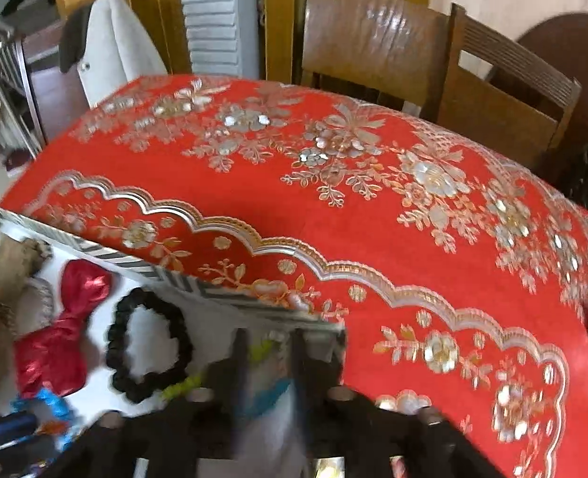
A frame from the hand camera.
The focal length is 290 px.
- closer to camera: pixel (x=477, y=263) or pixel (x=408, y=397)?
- pixel (x=408, y=397)
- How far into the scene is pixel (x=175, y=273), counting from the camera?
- 147 millimetres from the camera.
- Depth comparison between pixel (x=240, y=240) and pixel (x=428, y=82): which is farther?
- I think pixel (x=428, y=82).
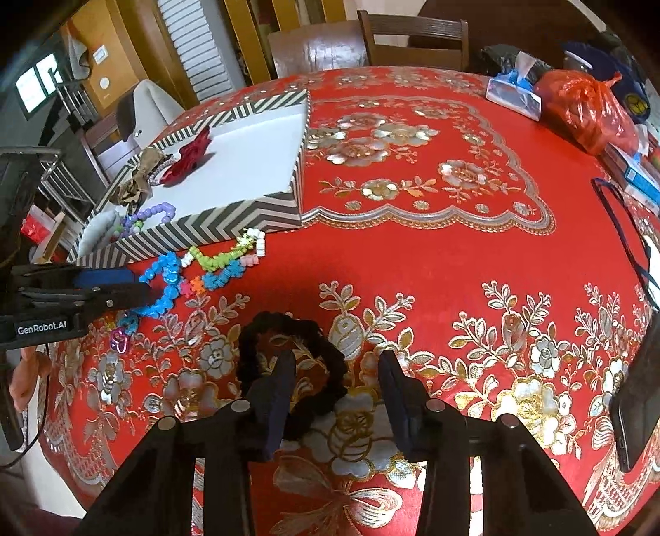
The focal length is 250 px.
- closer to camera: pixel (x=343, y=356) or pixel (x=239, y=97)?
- pixel (x=343, y=356)
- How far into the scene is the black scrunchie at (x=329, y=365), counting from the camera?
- 127 millimetres from the camera.
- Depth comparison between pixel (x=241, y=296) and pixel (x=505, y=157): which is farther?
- I think pixel (x=505, y=157).
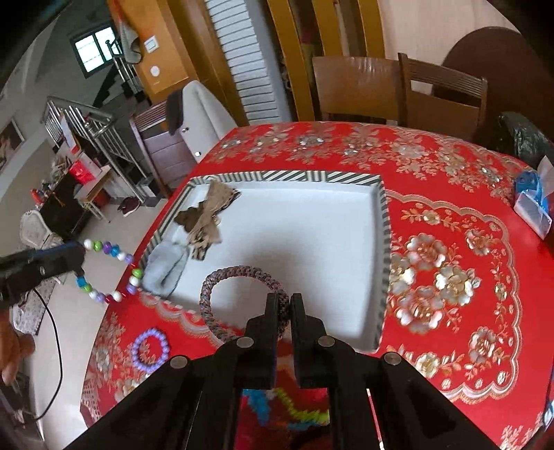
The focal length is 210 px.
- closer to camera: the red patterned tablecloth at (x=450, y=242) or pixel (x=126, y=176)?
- the red patterned tablecloth at (x=450, y=242)
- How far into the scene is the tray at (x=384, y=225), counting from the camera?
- 230 millimetres from the camera.
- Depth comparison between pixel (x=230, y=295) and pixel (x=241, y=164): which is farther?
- I think pixel (x=241, y=164).
